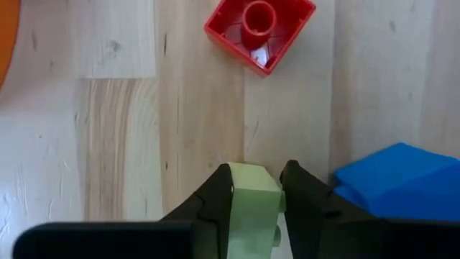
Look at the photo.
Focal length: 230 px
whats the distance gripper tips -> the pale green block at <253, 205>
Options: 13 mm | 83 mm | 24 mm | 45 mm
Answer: 24 mm
